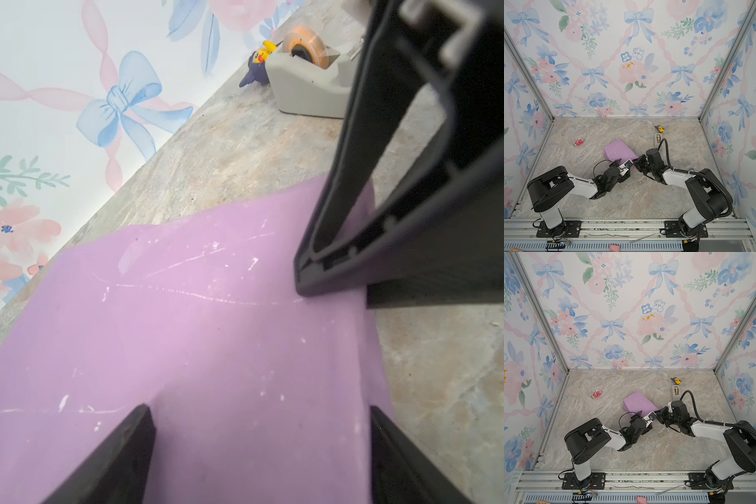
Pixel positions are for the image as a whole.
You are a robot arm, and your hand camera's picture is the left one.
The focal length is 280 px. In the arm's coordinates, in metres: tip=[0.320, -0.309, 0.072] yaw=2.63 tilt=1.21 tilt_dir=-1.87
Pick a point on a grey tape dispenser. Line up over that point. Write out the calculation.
Grey tape dispenser: pixel (303, 87)
Where the gripper would land: (320, 447)
Error right in the image ≈ 0.035 m, ignoring height (the point only appears left of the landing spot because of the viewpoint)
Error up in the image ≈ 0.272 m
Image right, in the arm's axes = (cos(yaw), sin(yaw)) = (cos(2.63), sin(2.63)) = (-0.872, 0.490)
Image up, in the arm's axes = (-sin(yaw), cos(yaw)) = (-0.490, -0.872)
Move = error right × image right + error up × image up = 0.035 × (-0.872, 0.490) + 0.272 × (-0.490, -0.872) = (-0.164, -0.220) m
Target = tip + move = (0.320, -0.309) + (-0.164, -0.220) = (0.156, -0.529) m
Distance to move = √((-0.164)² + (-0.220)²) = 0.274 m
Already lined up (within 0.02 m)? 0.274 ≥ 0.02, so no
